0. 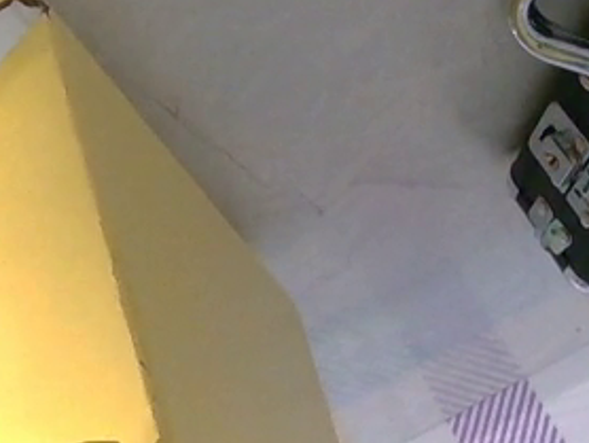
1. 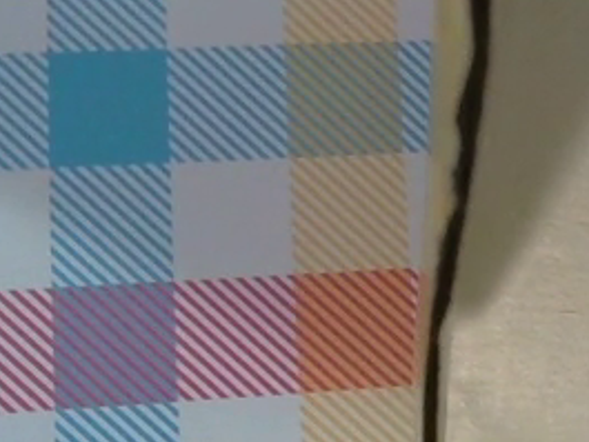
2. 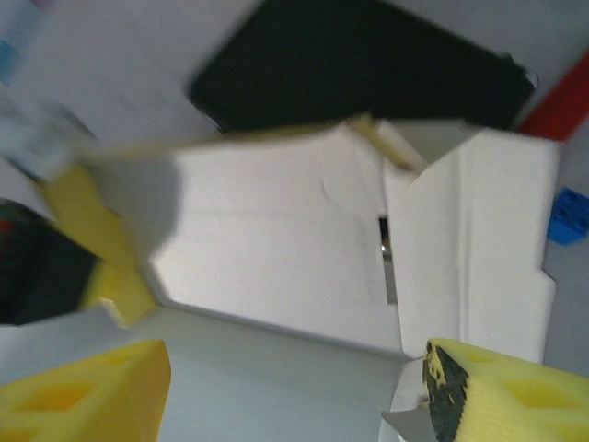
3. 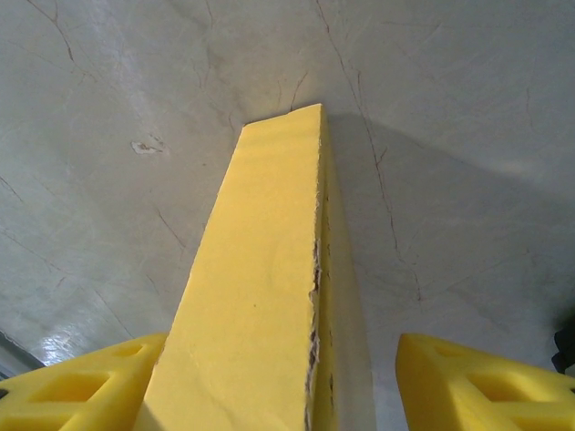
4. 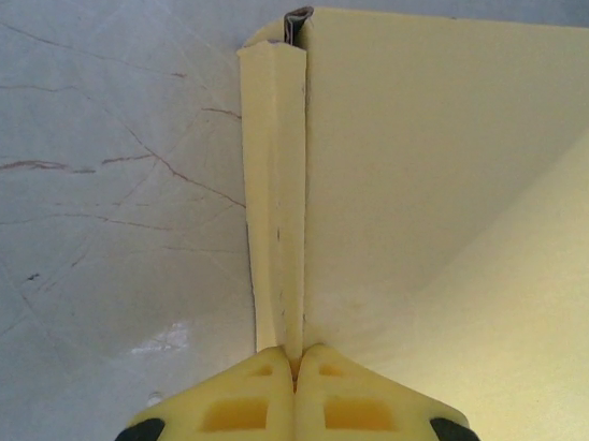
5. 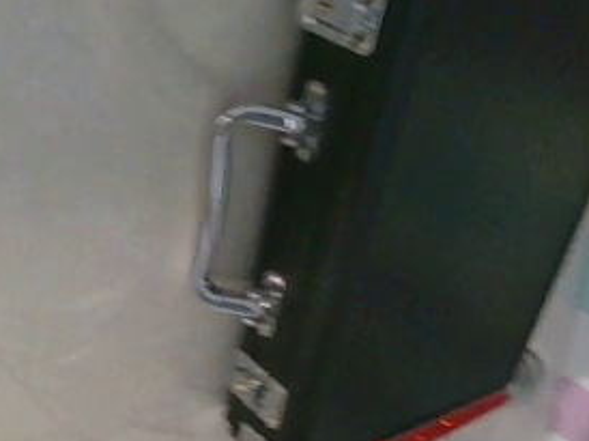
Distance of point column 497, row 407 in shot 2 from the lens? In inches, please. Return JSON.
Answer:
{"result_in": 2.4}
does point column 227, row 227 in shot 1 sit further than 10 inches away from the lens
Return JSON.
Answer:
{"result": true}
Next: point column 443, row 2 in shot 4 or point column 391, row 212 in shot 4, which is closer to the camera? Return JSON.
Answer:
{"result": "point column 391, row 212 in shot 4"}
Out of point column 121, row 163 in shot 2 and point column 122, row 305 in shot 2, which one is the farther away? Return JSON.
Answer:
{"result": "point column 122, row 305 in shot 2"}
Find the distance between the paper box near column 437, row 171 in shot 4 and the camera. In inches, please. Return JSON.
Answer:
{"result_in": 3.8}
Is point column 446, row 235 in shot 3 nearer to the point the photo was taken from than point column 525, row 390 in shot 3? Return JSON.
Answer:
{"result": false}
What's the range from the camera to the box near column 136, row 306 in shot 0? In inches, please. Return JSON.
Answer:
{"result_in": 4.7}
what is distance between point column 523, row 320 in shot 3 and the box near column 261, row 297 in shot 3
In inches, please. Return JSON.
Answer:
{"result_in": 8.0}
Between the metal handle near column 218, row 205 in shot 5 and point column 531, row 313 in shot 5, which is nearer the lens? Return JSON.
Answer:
{"result": "metal handle near column 218, row 205 in shot 5"}
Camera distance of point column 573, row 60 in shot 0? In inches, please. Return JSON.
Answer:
{"result_in": 9.5}
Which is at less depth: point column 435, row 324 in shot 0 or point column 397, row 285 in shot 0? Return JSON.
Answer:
{"result": "point column 397, row 285 in shot 0"}
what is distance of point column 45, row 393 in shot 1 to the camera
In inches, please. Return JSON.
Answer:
{"result_in": 25.9}
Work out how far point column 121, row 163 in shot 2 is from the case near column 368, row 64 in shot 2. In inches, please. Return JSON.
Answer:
{"result_in": 9.8}
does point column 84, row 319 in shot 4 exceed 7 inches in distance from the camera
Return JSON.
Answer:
{"result": false}
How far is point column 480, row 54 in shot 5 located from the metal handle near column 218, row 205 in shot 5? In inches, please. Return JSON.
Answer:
{"result_in": 5.1}
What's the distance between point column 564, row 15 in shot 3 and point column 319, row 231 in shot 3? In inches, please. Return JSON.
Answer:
{"result_in": 3.9}
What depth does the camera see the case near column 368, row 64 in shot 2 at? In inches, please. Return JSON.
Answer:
{"result_in": 13.7}
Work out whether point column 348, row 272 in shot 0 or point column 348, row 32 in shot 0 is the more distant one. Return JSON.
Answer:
{"result": "point column 348, row 272 in shot 0"}
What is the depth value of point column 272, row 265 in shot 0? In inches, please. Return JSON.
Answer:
{"result_in": 12.8}
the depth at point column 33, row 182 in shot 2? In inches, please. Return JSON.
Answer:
{"result_in": 8.1}
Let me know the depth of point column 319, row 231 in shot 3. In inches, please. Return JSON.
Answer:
{"result_in": 3.1}
